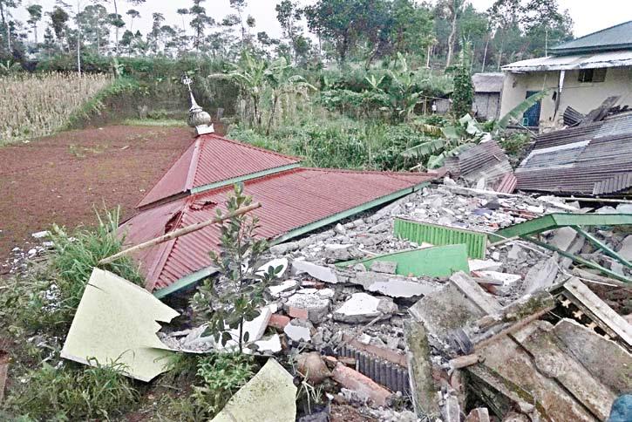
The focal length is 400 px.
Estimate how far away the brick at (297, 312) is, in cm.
370.5
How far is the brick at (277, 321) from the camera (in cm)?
371.5
